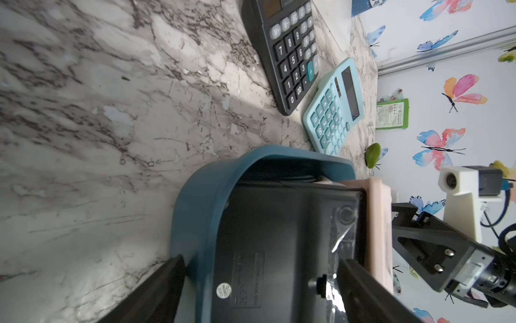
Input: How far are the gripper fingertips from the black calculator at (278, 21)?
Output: 201 mm
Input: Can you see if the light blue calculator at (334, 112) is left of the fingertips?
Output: No
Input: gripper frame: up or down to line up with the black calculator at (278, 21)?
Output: Up
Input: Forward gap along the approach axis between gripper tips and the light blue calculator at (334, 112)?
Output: 235 mm
